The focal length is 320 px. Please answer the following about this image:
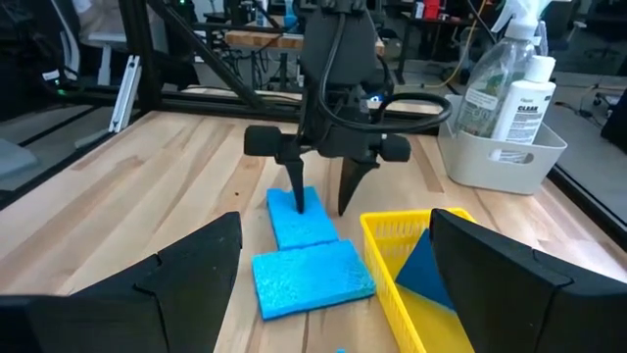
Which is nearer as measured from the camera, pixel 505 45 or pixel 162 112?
pixel 505 45

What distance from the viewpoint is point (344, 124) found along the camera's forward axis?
0.905 ft

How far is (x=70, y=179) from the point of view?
1.392 ft

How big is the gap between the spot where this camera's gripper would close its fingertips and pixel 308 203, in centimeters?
28.0

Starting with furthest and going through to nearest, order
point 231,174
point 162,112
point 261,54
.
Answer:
point 261,54, point 162,112, point 231,174

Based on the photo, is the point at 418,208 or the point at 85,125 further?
the point at 85,125

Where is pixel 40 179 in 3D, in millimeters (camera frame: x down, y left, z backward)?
(9, 360, -418)

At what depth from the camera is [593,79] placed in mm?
4129

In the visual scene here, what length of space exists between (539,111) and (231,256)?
0.458m

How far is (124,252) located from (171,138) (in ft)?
0.888

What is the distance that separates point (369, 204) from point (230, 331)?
9.14 inches

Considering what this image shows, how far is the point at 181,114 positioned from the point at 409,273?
0.541m

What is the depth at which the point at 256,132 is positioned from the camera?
33.4 cm

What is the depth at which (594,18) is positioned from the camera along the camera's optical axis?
12.812ft

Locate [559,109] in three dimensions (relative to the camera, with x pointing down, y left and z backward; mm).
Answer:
(-720, -2797, -3552)

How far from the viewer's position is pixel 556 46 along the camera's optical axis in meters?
3.999

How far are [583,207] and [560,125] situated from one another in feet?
11.439

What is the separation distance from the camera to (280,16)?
176.1cm

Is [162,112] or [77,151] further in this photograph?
[162,112]

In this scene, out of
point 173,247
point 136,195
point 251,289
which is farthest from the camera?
point 136,195

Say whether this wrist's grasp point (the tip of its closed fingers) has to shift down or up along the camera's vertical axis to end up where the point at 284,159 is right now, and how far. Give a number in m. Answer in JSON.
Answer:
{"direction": "up", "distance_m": 0.034}

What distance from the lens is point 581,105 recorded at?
11.456 feet

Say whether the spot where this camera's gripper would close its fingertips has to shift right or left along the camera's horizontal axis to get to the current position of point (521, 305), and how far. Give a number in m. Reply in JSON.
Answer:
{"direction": "right", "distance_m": 0.033}

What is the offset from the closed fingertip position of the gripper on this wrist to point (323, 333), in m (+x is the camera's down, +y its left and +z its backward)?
(0.114, 0.001, -0.154)

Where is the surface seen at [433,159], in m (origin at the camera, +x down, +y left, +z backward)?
(-0.024, -0.206, -0.540)

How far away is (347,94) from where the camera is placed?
0.298 meters

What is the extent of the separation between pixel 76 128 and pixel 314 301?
9.312 ft
